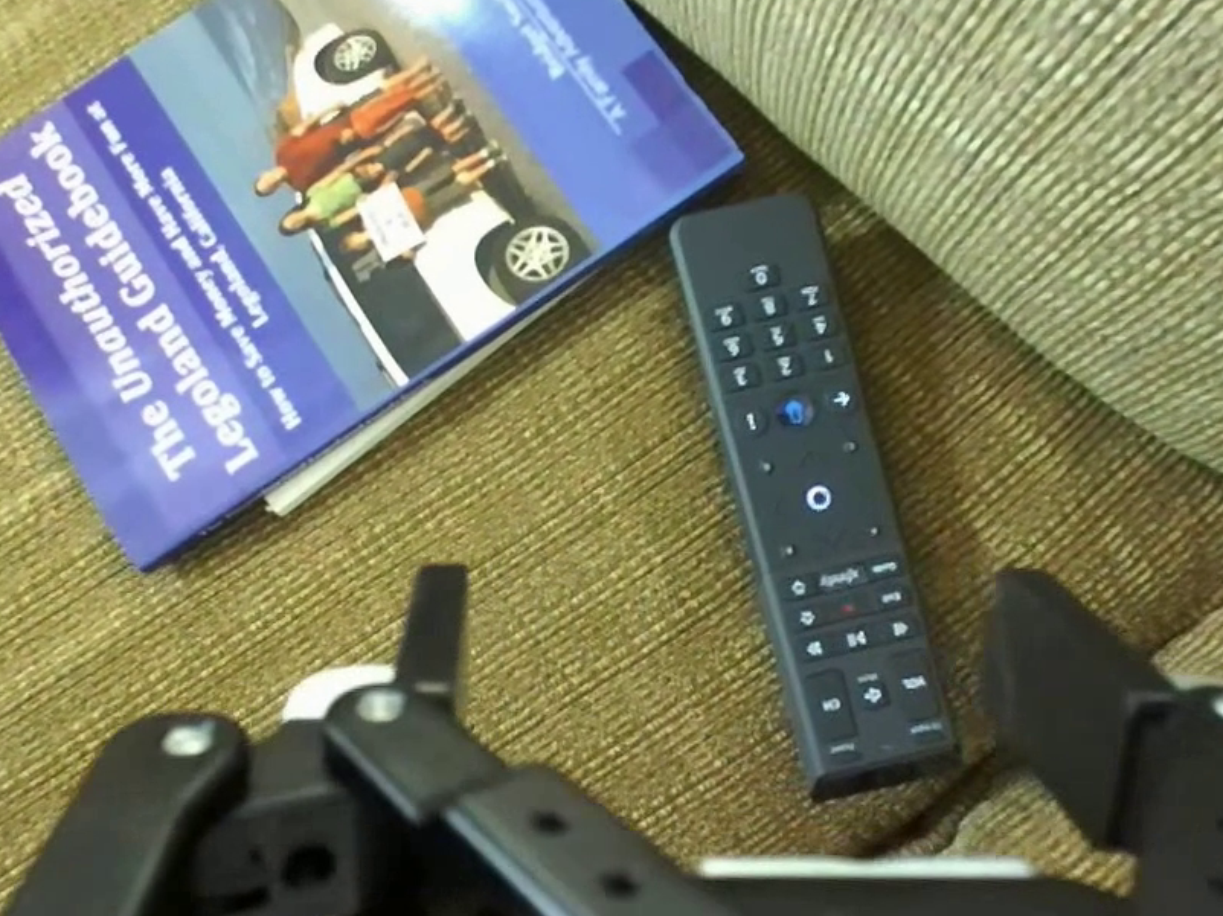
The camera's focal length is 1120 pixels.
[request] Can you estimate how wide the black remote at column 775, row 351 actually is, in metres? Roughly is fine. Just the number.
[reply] 0.04
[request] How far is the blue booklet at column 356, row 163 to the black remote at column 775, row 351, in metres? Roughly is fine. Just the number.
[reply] 0.15
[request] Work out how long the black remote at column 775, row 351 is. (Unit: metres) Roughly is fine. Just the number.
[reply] 0.18
